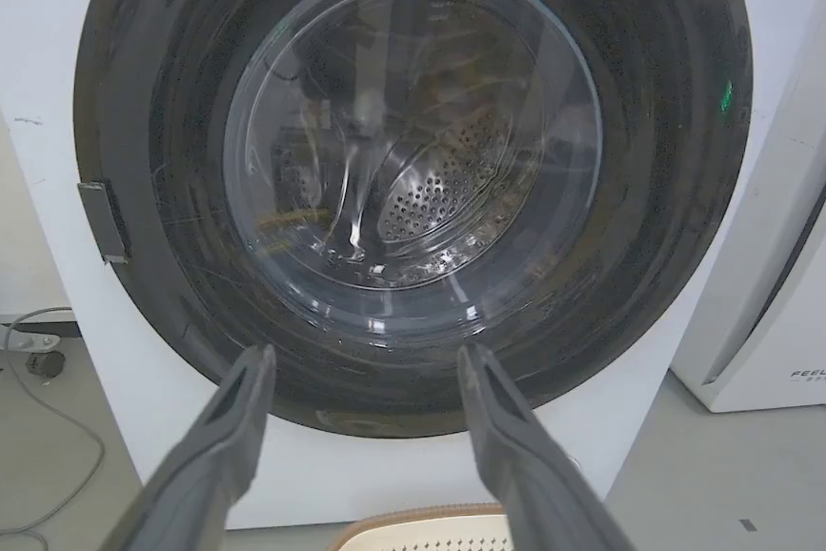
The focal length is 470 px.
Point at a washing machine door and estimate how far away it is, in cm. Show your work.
Pixel: (657, 190)
Edge pixels: (113, 219), (721, 219)
Apparent span = 721 - 113 = 608 px
True span ≈ 46.9 cm
Distance = focal length · true span / apparent span = 470 · 46.9 / 608 = 36.3 cm
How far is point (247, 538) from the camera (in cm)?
63.0
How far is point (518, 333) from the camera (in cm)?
44.6
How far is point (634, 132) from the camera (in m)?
0.35
